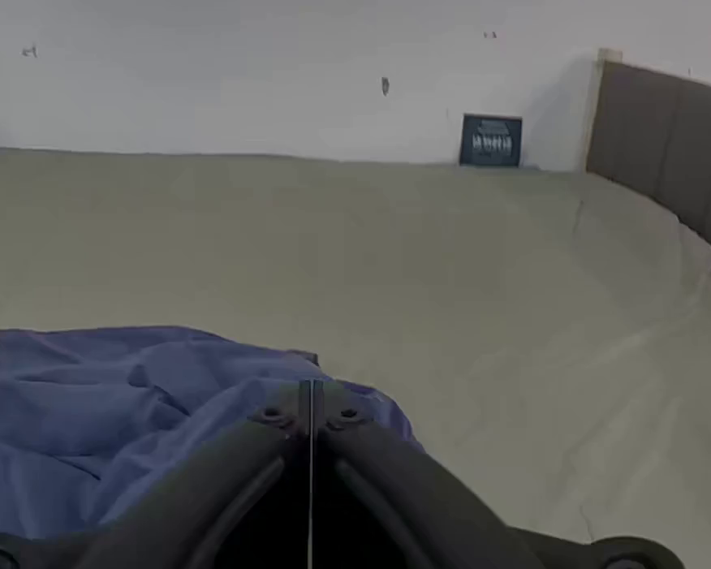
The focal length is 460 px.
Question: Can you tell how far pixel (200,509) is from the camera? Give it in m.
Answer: Maybe 0.067 m.

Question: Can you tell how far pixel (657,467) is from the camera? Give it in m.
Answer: Maybe 0.369 m.

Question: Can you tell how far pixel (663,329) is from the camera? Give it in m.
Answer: Maybe 0.532 m.

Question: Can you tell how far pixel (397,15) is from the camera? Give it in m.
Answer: Maybe 0.993 m.

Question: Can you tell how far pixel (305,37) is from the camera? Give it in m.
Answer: Maybe 1.000 m.

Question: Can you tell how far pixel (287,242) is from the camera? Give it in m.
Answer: Maybe 0.698 m.

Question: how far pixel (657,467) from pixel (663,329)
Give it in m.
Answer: Best guess: 0.230 m.

